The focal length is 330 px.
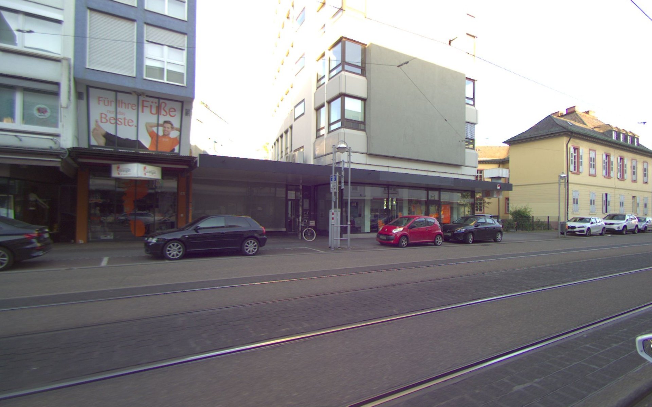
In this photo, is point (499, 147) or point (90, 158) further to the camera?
point (499, 147)

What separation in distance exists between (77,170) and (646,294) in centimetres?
1861

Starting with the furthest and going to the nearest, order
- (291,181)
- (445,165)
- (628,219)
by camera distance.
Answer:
(628,219) > (445,165) > (291,181)

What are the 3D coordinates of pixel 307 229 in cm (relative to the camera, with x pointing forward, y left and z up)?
(1789, 115, -123)

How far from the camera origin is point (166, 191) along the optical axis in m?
16.9

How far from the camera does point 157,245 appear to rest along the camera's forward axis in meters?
10.6

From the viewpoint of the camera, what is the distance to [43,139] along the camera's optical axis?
495 inches

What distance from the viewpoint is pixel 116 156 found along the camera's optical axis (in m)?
12.7

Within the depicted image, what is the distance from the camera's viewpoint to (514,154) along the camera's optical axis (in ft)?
116

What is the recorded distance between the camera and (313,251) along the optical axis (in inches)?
511

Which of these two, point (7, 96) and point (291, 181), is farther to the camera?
point (291, 181)

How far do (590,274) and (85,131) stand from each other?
18061 millimetres

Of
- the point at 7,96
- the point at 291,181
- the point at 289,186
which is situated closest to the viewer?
the point at 7,96

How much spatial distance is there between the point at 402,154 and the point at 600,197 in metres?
28.5

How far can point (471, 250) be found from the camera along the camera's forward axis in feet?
43.2

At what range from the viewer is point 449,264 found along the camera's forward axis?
28.9 ft

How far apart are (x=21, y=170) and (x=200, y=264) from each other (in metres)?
8.94

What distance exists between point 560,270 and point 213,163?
12156 millimetres

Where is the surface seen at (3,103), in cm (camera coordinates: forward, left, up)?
(1215, 1181, 358)

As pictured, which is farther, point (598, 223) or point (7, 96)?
point (598, 223)

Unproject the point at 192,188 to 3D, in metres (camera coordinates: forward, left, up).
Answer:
(17.42, 7.09, 0.87)

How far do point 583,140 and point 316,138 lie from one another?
2952 centimetres

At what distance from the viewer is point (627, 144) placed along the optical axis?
124 feet
